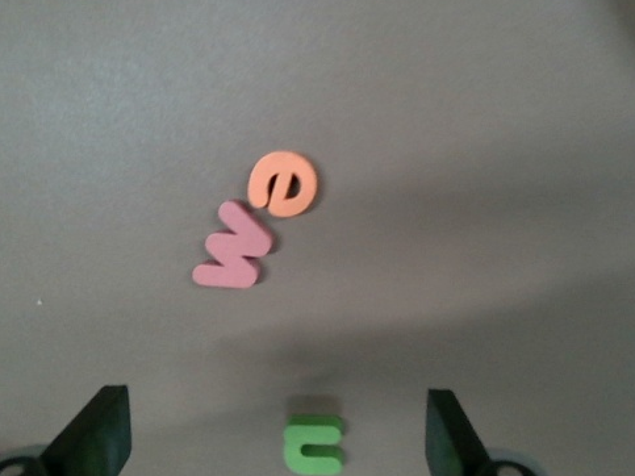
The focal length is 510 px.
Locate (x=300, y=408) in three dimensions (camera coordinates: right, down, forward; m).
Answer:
(-0.007, 0.073, 0.220)

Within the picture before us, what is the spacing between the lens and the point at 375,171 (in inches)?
7.83

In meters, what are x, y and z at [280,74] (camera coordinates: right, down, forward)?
(-0.014, -0.063, 0.194)

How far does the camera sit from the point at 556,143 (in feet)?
0.631

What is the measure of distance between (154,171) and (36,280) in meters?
0.072

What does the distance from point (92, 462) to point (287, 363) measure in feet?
0.326

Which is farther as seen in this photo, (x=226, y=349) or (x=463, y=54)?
(x=226, y=349)

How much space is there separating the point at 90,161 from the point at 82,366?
0.294 feet

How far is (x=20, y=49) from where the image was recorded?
199mm

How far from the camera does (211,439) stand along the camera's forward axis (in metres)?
0.226

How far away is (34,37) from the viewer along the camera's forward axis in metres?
0.197

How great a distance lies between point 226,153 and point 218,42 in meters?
0.043

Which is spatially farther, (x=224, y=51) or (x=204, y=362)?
(x=204, y=362)

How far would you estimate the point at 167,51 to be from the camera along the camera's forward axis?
0.640 ft

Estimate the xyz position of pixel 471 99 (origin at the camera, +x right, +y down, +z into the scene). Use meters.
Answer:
(0.059, -0.053, 0.191)

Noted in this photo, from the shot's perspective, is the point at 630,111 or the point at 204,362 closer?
the point at 630,111

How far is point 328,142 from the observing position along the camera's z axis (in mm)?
198

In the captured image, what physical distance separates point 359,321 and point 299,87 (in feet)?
0.318

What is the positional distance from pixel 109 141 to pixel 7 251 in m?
0.067

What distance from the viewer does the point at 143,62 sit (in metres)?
0.196

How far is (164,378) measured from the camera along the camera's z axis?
0.222 meters
